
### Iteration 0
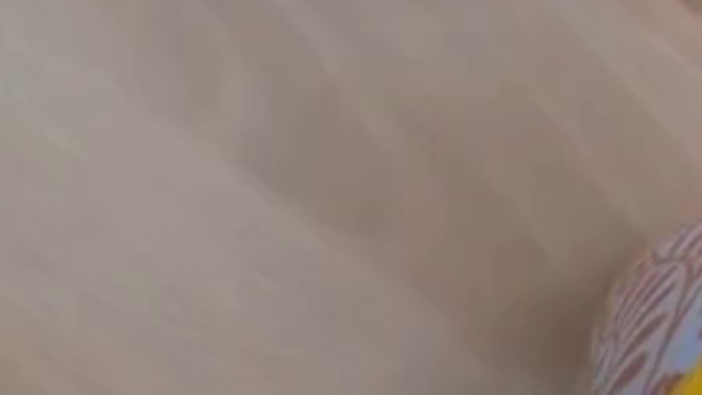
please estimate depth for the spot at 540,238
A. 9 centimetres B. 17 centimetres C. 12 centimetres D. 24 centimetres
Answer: B
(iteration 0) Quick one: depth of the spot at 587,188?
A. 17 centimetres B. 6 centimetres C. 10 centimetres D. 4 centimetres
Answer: A
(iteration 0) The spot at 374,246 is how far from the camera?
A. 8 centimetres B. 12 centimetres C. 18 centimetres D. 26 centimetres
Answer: C

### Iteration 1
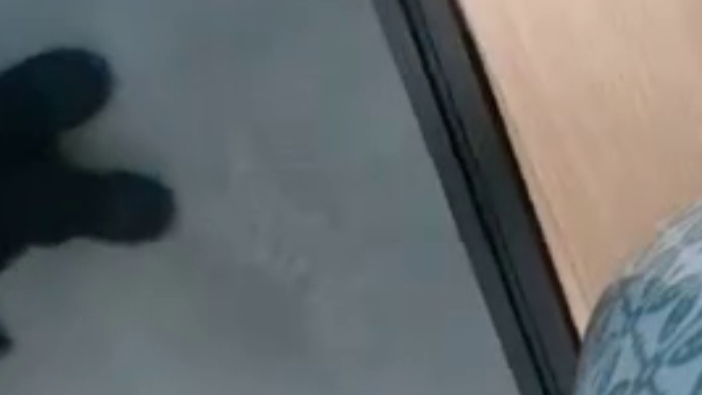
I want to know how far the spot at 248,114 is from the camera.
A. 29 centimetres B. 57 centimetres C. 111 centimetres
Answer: C
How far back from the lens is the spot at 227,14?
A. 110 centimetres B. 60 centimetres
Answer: A
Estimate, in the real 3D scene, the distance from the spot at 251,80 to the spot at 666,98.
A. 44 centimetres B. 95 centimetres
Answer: B

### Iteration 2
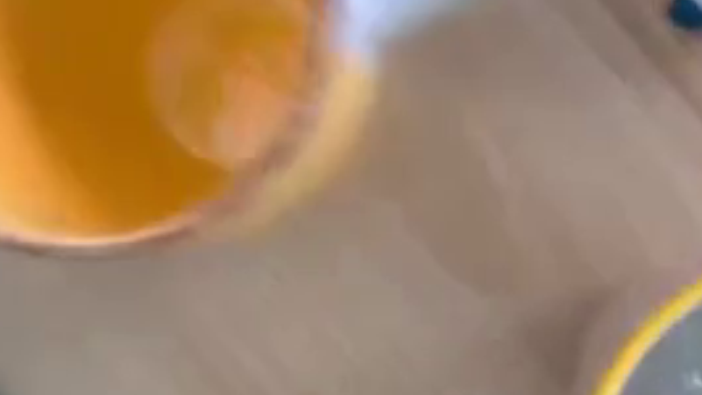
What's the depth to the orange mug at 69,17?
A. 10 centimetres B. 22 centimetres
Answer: B

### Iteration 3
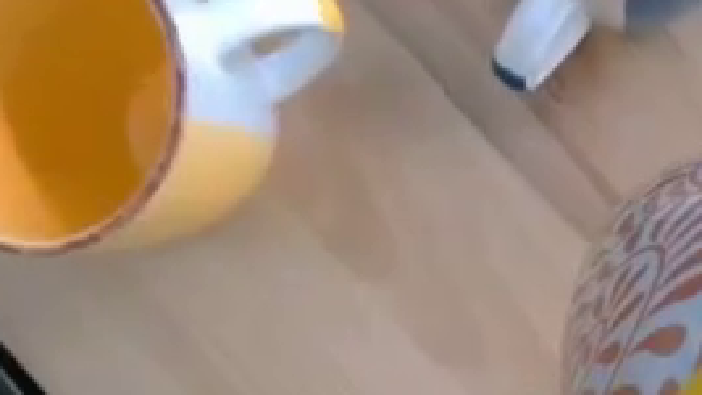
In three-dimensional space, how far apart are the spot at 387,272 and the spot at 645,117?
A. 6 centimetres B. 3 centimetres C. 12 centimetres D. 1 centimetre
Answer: C
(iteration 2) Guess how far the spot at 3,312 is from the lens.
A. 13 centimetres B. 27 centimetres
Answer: B
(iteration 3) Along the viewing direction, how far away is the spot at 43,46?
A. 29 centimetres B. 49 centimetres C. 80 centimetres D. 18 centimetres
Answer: A
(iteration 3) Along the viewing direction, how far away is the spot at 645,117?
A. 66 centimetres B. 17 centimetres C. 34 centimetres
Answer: C
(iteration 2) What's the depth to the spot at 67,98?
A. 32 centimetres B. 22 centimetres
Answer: B
